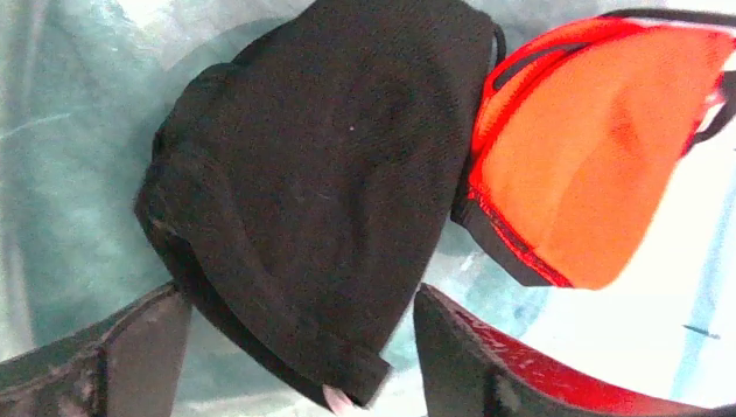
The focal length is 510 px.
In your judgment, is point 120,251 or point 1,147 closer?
point 1,147

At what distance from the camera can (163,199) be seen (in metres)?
0.13

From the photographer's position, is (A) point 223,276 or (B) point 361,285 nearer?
(A) point 223,276

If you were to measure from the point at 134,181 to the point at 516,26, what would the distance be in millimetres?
203

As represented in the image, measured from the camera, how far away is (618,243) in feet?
0.90

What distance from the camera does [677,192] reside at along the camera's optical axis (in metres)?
0.41

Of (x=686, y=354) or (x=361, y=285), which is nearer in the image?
(x=361, y=285)

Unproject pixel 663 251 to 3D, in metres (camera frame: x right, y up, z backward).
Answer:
(0.230, -0.034, -0.412)

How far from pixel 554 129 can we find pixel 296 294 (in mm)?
143

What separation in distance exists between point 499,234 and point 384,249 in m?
0.08

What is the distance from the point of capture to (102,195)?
0.17 m

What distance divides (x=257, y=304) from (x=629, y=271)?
336mm

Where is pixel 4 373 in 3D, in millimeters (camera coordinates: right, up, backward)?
(-59, -27, -75)

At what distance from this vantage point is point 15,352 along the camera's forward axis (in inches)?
6.37

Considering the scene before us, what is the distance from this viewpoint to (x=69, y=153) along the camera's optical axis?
16.1 cm

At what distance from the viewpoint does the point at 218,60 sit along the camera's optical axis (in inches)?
7.28

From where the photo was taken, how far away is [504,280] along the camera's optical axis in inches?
12.10

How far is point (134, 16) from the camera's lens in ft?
0.54

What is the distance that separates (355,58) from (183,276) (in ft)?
0.28

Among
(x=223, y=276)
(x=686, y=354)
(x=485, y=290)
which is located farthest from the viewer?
(x=686, y=354)

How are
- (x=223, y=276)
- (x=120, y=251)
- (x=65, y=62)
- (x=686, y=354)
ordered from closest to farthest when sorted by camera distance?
(x=223, y=276) → (x=65, y=62) → (x=120, y=251) → (x=686, y=354)

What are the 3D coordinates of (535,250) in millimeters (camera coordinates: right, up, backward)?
(80, -21, -250)

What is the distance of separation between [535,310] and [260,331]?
0.24 metres
